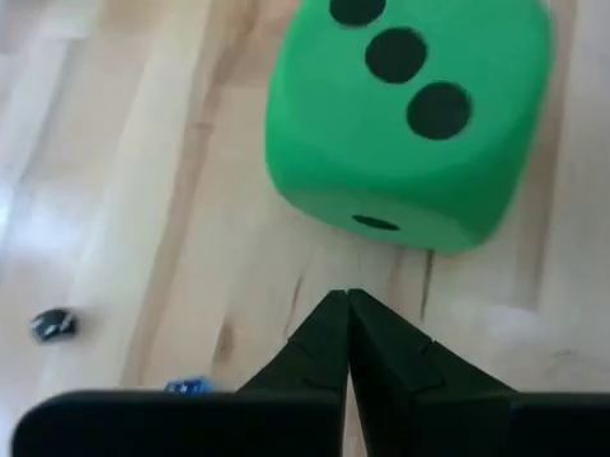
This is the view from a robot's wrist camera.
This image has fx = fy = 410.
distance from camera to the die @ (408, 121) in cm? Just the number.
11.1
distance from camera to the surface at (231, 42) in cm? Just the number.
22.8
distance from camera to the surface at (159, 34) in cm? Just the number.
24.1
